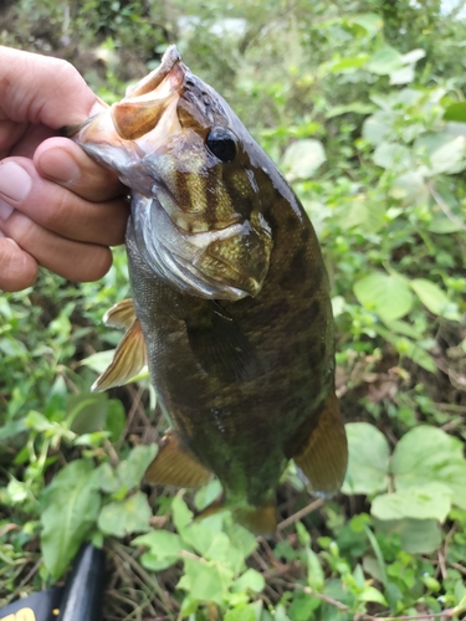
(1) How long is the green leaf @ 68,514 (m)? Format: JSON
Solution: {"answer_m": 0.080}
